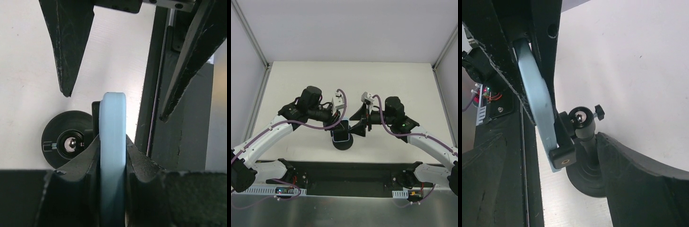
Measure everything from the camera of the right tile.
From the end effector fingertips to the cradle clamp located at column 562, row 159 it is one inch.
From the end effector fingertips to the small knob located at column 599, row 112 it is three inches.
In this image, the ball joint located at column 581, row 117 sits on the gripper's right.
